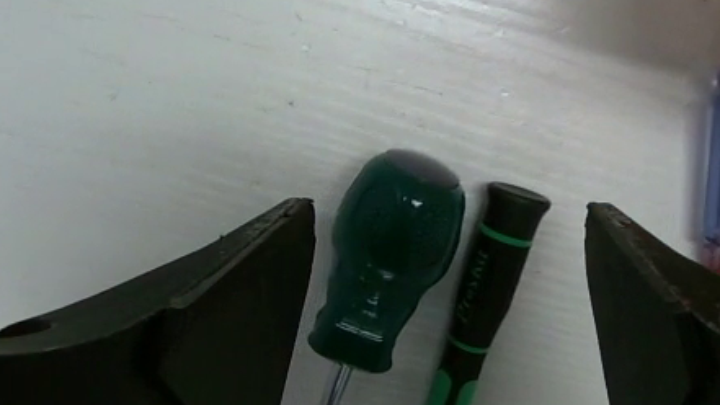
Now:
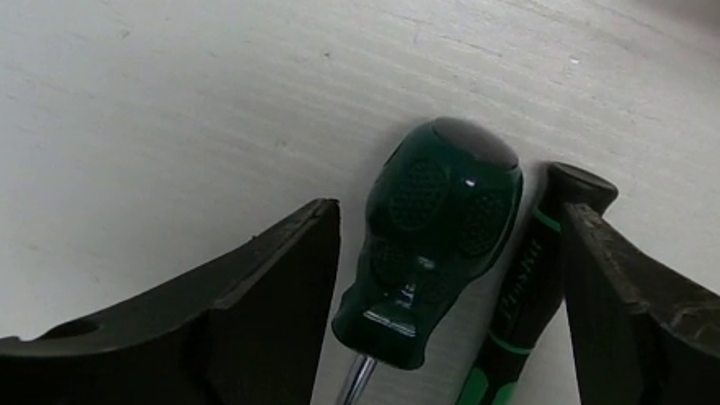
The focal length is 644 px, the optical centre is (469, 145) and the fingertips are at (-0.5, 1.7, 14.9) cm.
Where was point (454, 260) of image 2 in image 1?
[411, 271]
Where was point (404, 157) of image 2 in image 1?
[361, 185]
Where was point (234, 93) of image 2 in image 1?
[211, 142]
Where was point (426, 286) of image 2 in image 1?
[388, 295]
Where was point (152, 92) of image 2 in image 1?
[139, 146]
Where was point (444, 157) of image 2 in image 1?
[395, 182]
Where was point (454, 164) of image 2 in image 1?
[403, 187]
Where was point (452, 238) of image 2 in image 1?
[407, 251]
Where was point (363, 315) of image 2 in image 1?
[335, 326]
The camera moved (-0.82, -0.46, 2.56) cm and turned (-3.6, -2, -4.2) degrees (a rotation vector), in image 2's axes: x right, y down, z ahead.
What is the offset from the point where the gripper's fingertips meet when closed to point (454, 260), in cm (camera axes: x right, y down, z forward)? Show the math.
Match in image 1: (411, 271)
Lens distortion: small
Corrected for the turn = (411, 271) rotated by (3.6, 2, 4.2) degrees = (427, 225)
Shift in y = 225 - 260 = -35 px
Pixels from centre = 225 - 145 = 80 px
Depth = (focal length * move down - pixels from centre * move ahead) / shift = (644 * (-0.46) - 80 * 2.56) / (-35) = (-296.24 - 204.8) / (-35) = -501.04 / (-35) = 14.3 cm
Right of the camera = (x - centre x) * depth / focal length = (454 - 469) * 14.3 / 644 = -0.3 cm
Down from the camera = (y - centre y) * depth / focal length = (260 - 145) * 14.3 / 644 = 2.6 cm
From the fingertips = (right, down, depth) - fingertips = (-0.3, 2.6, 14.3) - (-0.5, 1.7, 14.9) = (0.2, 0.9, -0.6) cm
Is that point where the fingertips would close? yes
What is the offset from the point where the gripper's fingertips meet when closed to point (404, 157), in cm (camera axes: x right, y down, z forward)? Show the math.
Match in image 1: (361, 185)
Lens distortion: small
Corrected for the turn = (361, 185) rotated by (3.6, 2, 4.2) degrees = (383, 137)
Shift in x = 383 - 404 = -21 px
Pixels from centre = 383 - 469 = -86 px
Depth = (focal length * move right - pixels from centre * move ahead) / shift = (644 * (-0.82) - (-86) * 2.56) / (-21) = (-528.08 - (-220.16)) / (-21) = -307.92 / (-21) = 14.7 cm
Right of the camera = (x - centre x) * depth / focal length = (404 - 469) * 14.7 / 644 = -1.5 cm
Down from the camera = (y - centre y) * depth / focal length = (157 - 145) * 14.7 / 644 = 0.3 cm
From the fingertips = (right, down, depth) - fingertips = (-1.5, 0.3, 14.7) - (-0.5, 1.7, 14.9) = (-1.0, -1.4, -0.2) cm
Is that point where the fingertips would close? maybe
